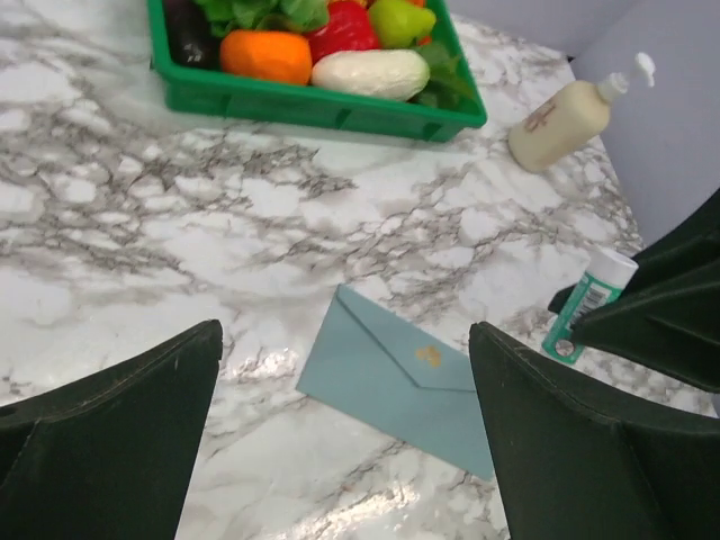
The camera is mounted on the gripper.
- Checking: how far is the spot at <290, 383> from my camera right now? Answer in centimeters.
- Roughly 36.9cm.
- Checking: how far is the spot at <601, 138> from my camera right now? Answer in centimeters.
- Roughly 84.6cm.
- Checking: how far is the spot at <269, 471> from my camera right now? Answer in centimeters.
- Roughly 33.8cm.
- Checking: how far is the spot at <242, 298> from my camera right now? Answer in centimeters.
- Roughly 37.4cm.
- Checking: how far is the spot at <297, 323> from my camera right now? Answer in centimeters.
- Roughly 39.1cm.
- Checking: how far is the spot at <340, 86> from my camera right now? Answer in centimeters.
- Roughly 43.0cm.
